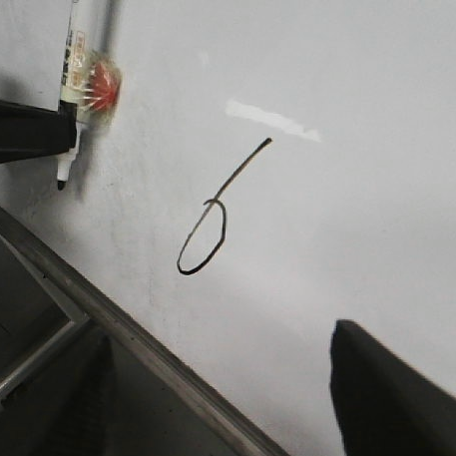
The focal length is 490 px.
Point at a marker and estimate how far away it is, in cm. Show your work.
Pixel: (92, 79)
Edge pixels: (61, 92), (117, 98)
Size in the image = √((117 - 61)² + (98 - 92)²) = 56 px
True size ≈ 3.3 cm
Depth = focal length × true size / size in the image = 490 × 3.3 / 56 = 28.9 cm
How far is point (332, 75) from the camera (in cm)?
20.9
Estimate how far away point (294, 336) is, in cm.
23.1
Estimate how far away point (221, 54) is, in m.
0.251
